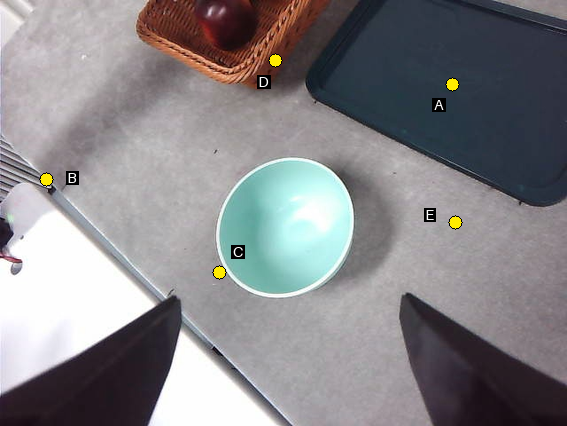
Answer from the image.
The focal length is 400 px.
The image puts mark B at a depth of 21 inches.
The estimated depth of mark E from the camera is 13 inches.
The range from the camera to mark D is 17 inches.
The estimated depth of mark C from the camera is 16 inches.
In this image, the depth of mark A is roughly 15 inches.
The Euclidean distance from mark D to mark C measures 9 inches.
